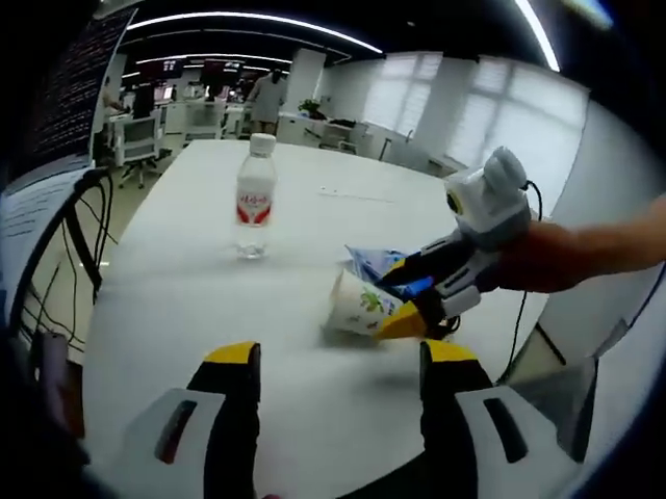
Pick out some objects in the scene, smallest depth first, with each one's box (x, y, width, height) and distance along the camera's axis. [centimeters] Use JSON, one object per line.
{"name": "white paper cup", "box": [325, 269, 78, 67], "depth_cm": 23.4}
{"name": "clear plastic bottle", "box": [236, 133, 41, 126], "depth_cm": 24.9}
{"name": "blue plastic packet", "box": [345, 246, 88, 54], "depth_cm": 34.7}
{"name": "white office chair", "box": [185, 102, 40, 41], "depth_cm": 180.6}
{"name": "white window blind", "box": [447, 94, 51, 73], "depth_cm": 230.8}
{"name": "white office chair", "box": [222, 104, 30, 35], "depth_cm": 250.6}
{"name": "white office chair", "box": [338, 123, 30, 32], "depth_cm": 311.0}
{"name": "green potted plant", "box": [299, 99, 22, 20], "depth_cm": 311.1}
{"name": "white window blind", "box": [363, 53, 78, 82], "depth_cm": 320.0}
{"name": "white office chair", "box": [319, 122, 33, 29], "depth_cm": 331.0}

